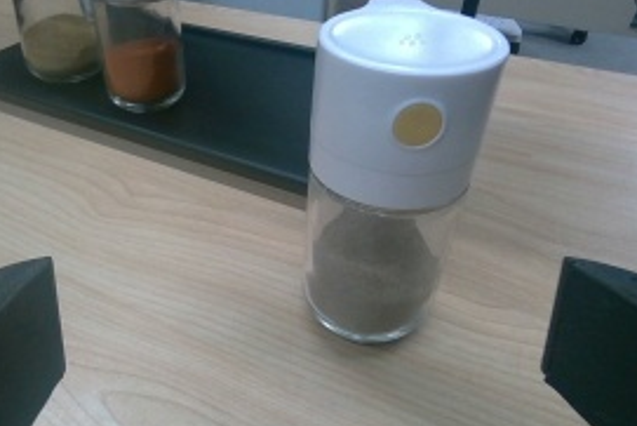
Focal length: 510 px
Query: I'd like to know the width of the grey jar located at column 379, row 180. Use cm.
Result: Somewhere near 5.4 cm.
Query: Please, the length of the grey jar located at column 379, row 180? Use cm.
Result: Somewhere around 13.0 cm.
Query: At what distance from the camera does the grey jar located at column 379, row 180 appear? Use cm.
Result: That's 16.4 cm.
